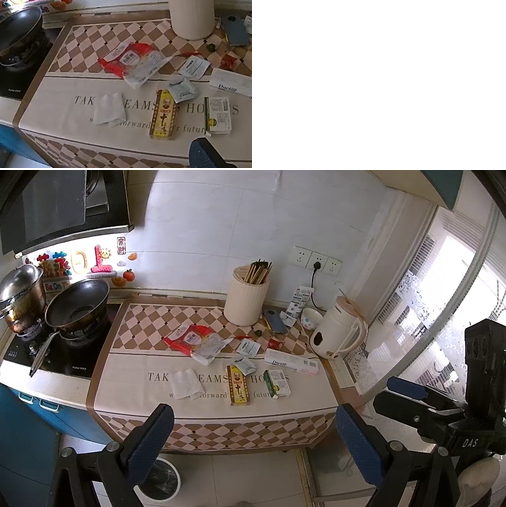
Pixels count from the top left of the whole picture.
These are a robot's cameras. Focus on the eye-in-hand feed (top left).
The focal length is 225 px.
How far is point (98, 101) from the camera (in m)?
0.656
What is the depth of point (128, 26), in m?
0.851
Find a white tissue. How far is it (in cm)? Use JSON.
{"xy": [107, 108], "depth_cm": 63.1}
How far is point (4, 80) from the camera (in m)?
0.900
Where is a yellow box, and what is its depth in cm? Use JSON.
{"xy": [164, 116], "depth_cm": 53.7}
